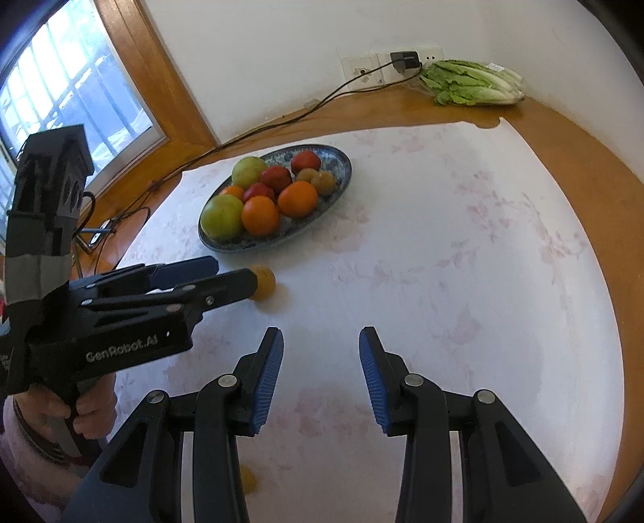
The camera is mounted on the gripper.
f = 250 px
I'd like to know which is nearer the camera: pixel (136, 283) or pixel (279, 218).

pixel (136, 283)

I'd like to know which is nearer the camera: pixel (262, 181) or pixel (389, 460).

pixel (389, 460)

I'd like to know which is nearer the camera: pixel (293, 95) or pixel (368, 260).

pixel (368, 260)

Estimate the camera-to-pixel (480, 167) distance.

0.201 meters

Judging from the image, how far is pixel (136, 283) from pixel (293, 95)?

0.525 meters

